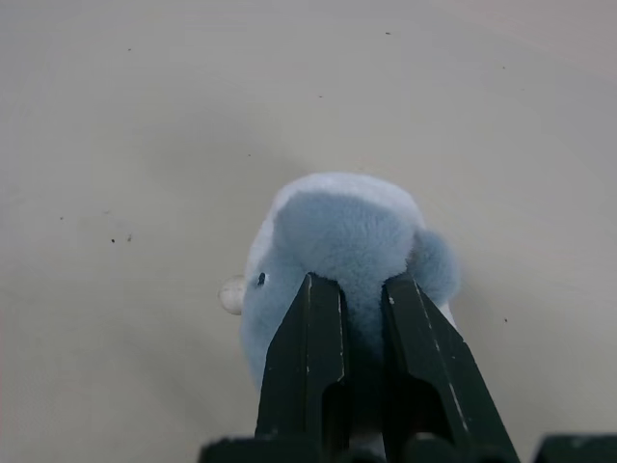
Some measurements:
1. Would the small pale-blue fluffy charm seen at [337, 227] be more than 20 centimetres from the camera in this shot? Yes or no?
no
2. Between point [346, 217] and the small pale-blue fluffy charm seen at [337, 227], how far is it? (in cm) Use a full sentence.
Point [346, 217] lies at a distance from the small pale-blue fluffy charm seen at [337, 227] of about 0.3 centimetres.
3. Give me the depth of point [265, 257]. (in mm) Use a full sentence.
Point [265, 257] has a depth from the camera of 98 millimetres.
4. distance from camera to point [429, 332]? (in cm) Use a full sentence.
From the viewpoint of this photo, point [429, 332] is 6.7 centimetres away.
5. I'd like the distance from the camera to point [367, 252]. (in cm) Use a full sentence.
Seen from the camera, point [367, 252] lies at a depth of 8.0 centimetres.
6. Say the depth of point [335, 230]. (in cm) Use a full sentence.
The depth of point [335, 230] is 8.3 centimetres.
